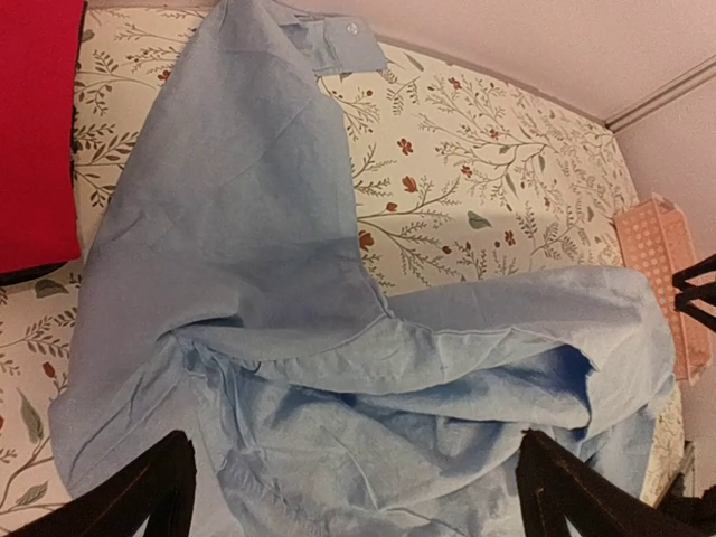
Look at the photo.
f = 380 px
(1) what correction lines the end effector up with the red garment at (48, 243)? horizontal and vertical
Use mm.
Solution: 150 mm to the left, 34 mm up
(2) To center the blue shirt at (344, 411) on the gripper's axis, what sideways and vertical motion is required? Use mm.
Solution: 7 mm to the left, 84 mm down
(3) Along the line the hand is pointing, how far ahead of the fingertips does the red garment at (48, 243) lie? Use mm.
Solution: Approximately 72 mm
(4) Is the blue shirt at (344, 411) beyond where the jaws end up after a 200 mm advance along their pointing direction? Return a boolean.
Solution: False
